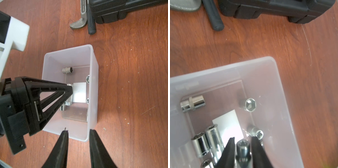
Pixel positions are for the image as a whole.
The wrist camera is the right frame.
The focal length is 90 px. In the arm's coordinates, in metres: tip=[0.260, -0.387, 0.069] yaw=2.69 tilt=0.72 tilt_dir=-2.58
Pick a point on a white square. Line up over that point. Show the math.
White square: at (228, 123)
Where the gripper would land: (229, 125)
Error right in the picture: about -0.003 m
Error up in the picture: about 0.003 m
Picture right, in the arm's axes = (cos(yaw), sin(yaw)) = (cos(2.69), sin(2.69)) = (-0.900, 0.436)
Picture up, in the arm's axes = (-sin(yaw), cos(yaw)) = (-0.436, -0.900)
Move = error right * picture right + error up * picture up = -0.003 * (-0.900, 0.436) + 0.003 * (-0.436, -0.900) = (0.001, -0.004) m
Goal = tip + move = (0.260, -0.387) + (0.001, -0.004) = (0.261, -0.391) m
Distance to move = sqrt(0.001^2 + (-0.004)^2) = 0.004 m
Lined up before moving (within 0.02 m)? 0.004 < 0.02, so yes
